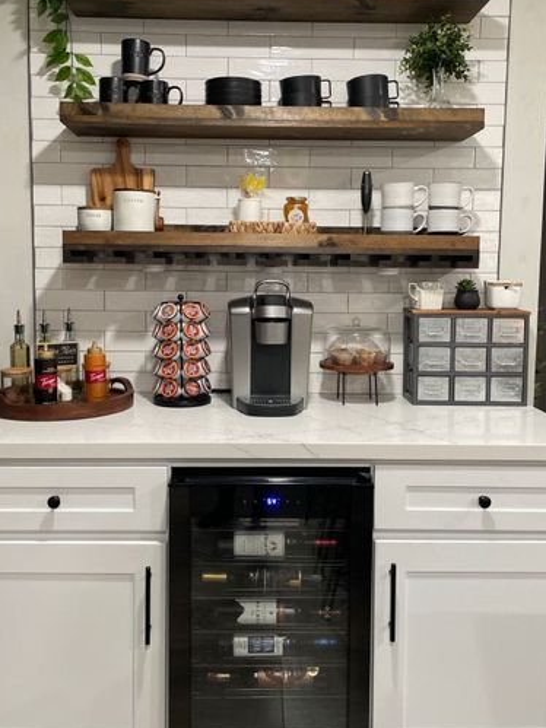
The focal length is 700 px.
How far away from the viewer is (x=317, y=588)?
1.90 meters

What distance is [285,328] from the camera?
2.15m

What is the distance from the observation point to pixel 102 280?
2.46 meters

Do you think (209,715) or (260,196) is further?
(260,196)

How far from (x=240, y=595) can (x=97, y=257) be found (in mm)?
1200

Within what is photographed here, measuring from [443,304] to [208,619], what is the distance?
1.33 metres

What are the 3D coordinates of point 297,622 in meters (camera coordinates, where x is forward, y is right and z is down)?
(1.92, 0.06, 0.69)

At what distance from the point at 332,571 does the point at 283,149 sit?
1.40 meters

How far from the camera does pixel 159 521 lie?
1.85 metres

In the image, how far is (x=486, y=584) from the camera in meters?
1.90

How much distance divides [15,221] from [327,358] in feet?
3.88

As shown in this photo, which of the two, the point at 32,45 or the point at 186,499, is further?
the point at 32,45

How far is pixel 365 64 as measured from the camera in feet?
7.81

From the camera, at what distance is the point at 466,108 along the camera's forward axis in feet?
7.28

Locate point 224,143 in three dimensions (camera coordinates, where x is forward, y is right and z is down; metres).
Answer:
(2.40, -0.17, -0.77)

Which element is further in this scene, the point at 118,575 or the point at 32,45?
the point at 32,45

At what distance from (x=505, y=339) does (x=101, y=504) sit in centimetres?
138

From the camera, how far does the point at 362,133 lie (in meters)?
2.25

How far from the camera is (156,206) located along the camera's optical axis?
91.0 inches

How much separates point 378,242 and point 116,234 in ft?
2.73

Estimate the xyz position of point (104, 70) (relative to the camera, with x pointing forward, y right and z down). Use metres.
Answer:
(2.36, -0.58, -1.01)
